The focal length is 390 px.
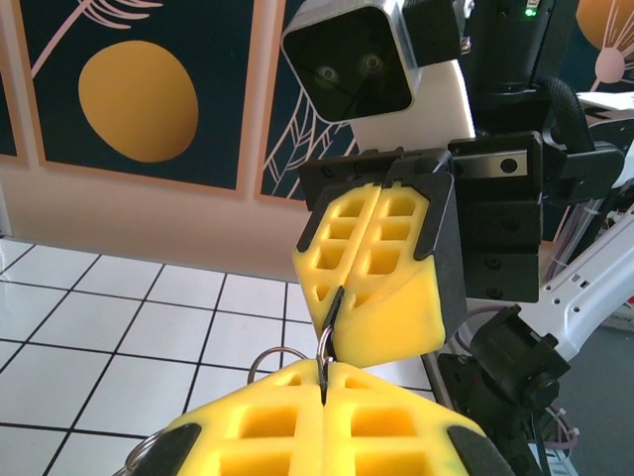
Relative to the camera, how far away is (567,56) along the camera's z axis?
57.7 cm

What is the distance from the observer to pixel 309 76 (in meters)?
0.150

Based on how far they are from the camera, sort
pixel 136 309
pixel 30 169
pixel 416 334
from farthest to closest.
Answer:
pixel 30 169
pixel 136 309
pixel 416 334

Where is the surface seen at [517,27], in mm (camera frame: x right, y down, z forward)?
(98, -102, 187)

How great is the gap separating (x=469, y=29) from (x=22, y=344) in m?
0.540

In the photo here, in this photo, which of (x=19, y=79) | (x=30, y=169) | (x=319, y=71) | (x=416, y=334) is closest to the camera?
(x=416, y=334)

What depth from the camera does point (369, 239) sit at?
131mm

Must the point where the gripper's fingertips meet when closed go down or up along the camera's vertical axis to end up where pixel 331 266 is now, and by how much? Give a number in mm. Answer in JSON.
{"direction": "up", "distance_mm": 25}

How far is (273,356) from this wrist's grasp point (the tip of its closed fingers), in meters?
0.433

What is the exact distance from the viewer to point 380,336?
118mm

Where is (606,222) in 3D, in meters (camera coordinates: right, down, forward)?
(0.506, -0.030, 0.673)

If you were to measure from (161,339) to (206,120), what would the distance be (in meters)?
0.334

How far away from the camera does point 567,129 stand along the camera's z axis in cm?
21.7

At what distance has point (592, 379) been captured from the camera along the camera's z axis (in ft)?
1.923

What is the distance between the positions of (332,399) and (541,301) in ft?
1.322

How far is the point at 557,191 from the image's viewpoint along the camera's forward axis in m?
0.231

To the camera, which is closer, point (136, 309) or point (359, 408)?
point (359, 408)

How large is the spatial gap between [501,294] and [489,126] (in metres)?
0.105

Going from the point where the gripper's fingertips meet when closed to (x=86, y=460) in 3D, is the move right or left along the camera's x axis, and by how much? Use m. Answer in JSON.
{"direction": "left", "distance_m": 0.211}

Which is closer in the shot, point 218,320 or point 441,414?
point 441,414

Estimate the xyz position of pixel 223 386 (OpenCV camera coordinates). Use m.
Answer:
(-0.107, 0.170, 0.455)

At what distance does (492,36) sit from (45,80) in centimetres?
63.4

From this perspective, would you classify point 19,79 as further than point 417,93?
Yes

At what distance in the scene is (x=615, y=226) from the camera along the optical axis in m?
0.387

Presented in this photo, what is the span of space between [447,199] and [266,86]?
52.0 cm

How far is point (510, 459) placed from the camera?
1.380ft

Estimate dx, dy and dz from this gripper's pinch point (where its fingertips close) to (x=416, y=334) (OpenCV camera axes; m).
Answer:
(0.030, -0.005, 0.028)
